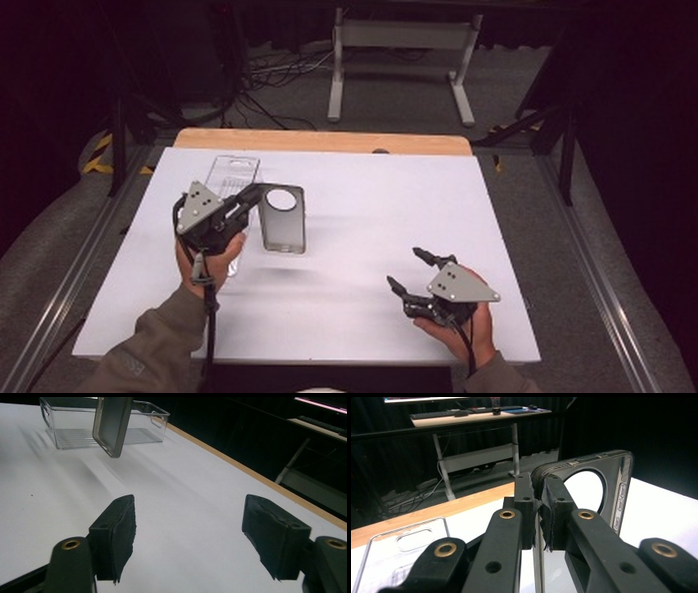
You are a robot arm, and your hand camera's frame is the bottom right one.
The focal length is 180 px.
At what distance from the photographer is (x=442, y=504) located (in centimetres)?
47.2

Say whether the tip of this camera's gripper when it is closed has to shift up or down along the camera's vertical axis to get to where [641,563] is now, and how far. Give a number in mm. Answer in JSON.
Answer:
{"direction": "down", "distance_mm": 18}

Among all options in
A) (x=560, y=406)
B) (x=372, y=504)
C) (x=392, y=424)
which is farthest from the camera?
(x=560, y=406)

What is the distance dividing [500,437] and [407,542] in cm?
186.9

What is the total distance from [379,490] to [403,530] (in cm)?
176.5

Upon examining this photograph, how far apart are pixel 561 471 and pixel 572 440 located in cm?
148.3

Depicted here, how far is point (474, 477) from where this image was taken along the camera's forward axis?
2.06 m

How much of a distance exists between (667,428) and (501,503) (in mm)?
924

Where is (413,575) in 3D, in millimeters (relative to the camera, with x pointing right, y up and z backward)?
(-31, -23, -50)

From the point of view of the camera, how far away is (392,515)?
4.928 ft

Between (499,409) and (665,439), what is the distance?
3.326ft

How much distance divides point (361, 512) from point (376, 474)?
0.61 meters

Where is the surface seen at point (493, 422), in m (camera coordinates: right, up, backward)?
(-0.189, 0.450, -1.098)

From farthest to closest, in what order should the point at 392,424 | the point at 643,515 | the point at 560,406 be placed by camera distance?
the point at 560,406 → the point at 392,424 → the point at 643,515

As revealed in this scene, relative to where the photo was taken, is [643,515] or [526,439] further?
[526,439]

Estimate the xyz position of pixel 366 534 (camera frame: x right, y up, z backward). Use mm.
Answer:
(-341, -85, -380)

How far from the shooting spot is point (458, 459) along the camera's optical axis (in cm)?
166.3

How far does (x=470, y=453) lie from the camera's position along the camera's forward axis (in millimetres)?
1703

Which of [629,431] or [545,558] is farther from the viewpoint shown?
[629,431]

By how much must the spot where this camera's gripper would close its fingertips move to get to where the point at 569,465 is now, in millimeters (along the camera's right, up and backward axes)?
(21, 21, -7)

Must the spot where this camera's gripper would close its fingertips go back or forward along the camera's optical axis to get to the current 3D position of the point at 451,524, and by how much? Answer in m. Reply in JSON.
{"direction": "forward", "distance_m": 0.267}

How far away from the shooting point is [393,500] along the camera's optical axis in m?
1.71

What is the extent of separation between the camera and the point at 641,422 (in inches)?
38.31

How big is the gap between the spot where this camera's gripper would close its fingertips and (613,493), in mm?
72

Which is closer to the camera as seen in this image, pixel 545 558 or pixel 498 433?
pixel 545 558

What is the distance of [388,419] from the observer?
1.52m

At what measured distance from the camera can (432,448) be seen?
1822 millimetres
